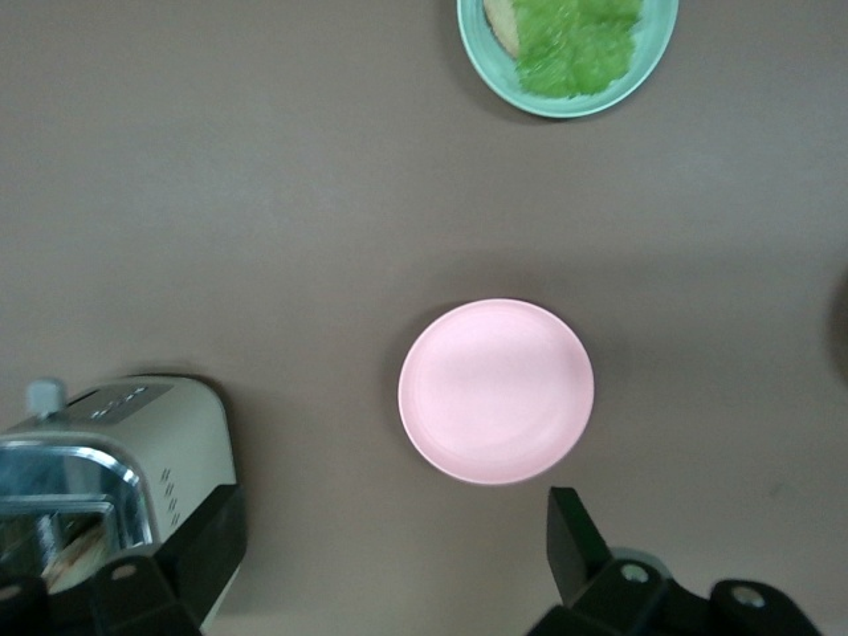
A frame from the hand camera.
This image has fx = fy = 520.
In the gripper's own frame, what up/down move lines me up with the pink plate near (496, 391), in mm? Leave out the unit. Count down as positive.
42
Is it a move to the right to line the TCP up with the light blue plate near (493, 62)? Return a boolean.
true
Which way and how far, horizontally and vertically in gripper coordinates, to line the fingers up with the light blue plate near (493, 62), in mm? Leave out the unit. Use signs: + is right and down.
[70, -275]
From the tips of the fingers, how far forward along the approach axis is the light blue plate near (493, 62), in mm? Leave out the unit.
333
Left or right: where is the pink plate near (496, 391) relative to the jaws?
right
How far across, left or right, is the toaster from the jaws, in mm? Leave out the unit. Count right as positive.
-224
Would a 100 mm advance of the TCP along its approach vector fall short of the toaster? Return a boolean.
true
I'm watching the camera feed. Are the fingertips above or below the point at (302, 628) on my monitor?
above
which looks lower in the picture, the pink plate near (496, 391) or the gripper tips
the gripper tips
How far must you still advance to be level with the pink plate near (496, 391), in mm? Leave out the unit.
376
